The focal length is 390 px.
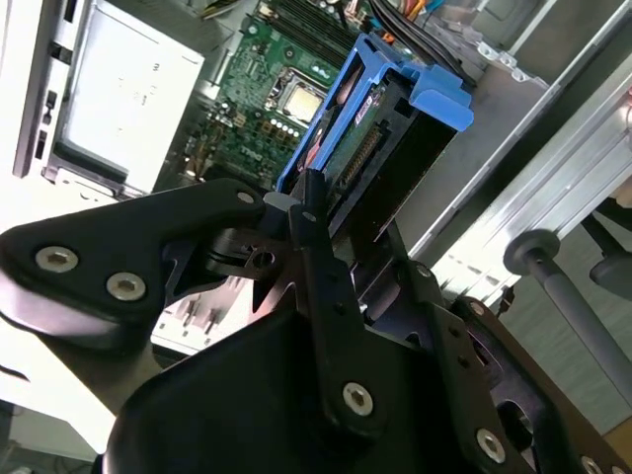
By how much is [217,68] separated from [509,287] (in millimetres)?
531

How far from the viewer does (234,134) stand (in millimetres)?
454

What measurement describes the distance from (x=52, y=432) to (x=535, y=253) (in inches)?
95.69

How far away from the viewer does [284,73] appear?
41.7cm

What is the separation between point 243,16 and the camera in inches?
15.59

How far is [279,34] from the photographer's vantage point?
15.65 inches

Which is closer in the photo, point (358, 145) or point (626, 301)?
point (358, 145)

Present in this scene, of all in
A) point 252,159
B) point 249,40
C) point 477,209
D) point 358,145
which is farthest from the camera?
point 252,159

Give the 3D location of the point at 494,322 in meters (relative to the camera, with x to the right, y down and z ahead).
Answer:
(0.054, 0.026, 0.116)

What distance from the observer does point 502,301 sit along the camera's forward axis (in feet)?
1.959

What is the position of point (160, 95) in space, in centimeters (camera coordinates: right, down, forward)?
(-11.7, -10.5, 29.3)

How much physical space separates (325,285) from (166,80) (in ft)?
0.855

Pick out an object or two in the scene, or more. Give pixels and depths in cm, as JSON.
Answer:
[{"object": "disk", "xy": [380, 148], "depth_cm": 13.2}]

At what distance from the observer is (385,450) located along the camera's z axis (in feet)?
0.217

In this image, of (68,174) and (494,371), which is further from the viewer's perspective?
(68,174)

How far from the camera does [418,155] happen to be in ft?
0.430

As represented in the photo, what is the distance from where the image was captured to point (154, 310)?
68 mm

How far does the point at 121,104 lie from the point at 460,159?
31.3cm
